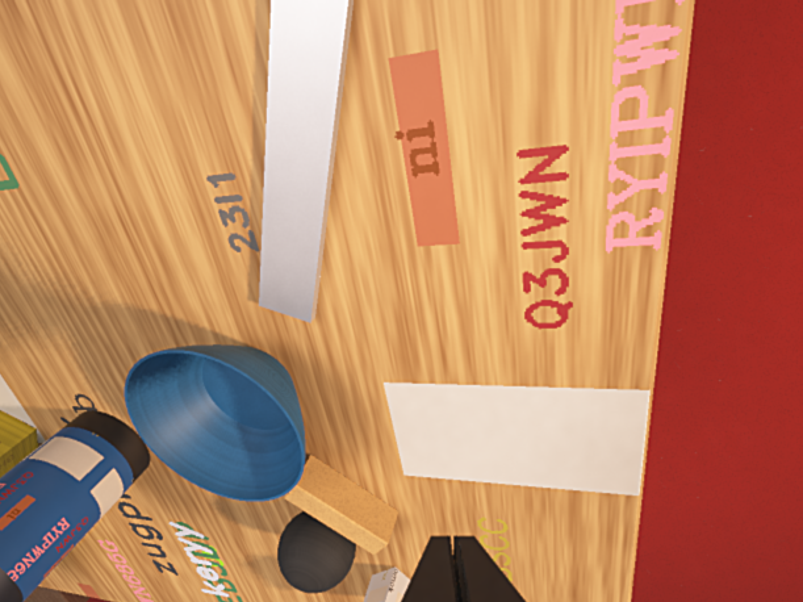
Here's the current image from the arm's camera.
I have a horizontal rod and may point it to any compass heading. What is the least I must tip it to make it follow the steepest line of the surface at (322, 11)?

~0 deg

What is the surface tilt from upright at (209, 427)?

~33 deg

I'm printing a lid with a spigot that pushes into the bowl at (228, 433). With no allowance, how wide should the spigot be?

~8.4 centimeters

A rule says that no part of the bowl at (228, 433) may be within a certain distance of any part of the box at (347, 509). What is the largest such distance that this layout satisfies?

~1.4 centimeters

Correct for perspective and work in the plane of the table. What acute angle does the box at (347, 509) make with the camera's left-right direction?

~32 deg

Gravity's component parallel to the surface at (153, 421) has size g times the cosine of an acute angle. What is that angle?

~26 deg

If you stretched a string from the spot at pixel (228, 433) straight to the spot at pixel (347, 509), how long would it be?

~7.3 centimeters

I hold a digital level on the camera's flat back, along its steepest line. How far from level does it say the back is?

~32 deg

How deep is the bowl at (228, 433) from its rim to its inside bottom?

~3.0 centimeters

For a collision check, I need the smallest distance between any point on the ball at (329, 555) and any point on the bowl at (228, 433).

~3.7 centimeters

